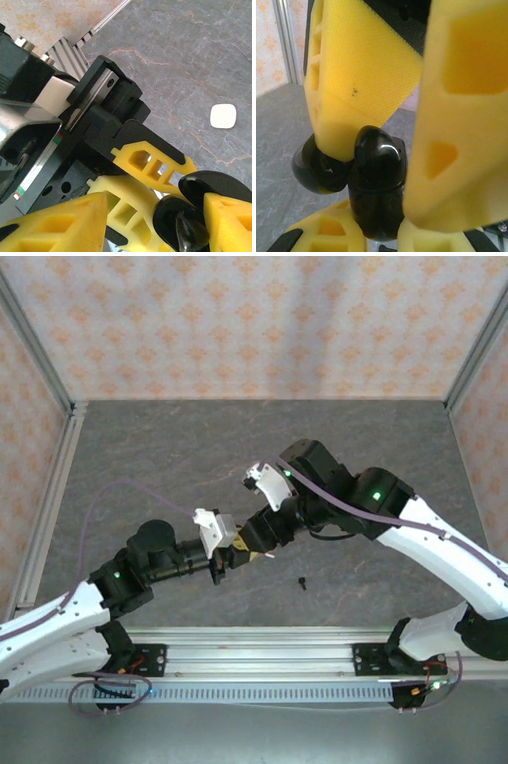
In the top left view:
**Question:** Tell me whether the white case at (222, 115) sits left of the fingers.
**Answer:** No.

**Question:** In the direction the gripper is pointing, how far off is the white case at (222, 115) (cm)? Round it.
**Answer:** 27 cm.

